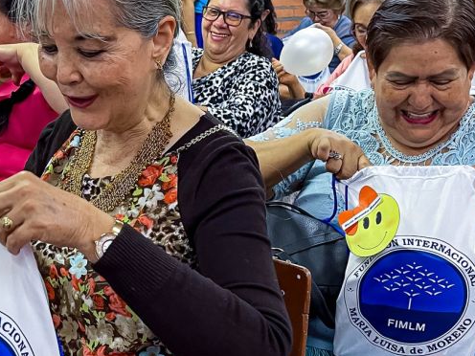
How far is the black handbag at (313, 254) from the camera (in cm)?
209.8
